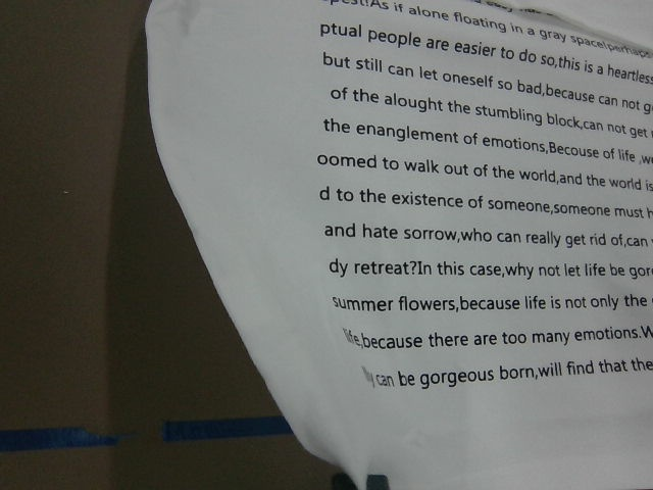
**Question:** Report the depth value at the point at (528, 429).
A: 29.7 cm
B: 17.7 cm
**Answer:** A

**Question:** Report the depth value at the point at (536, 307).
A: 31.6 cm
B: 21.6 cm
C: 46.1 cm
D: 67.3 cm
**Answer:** A

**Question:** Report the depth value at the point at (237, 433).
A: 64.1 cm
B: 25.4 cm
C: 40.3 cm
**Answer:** B

